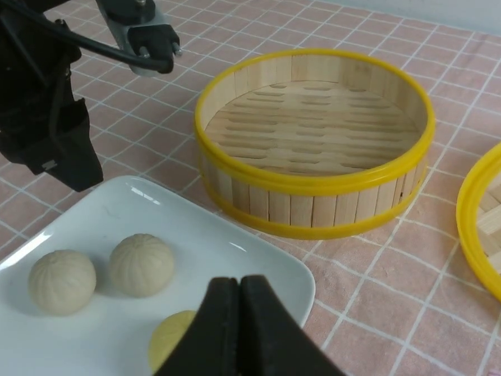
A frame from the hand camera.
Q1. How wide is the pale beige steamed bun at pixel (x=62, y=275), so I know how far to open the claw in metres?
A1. Roughly 0.050 m.

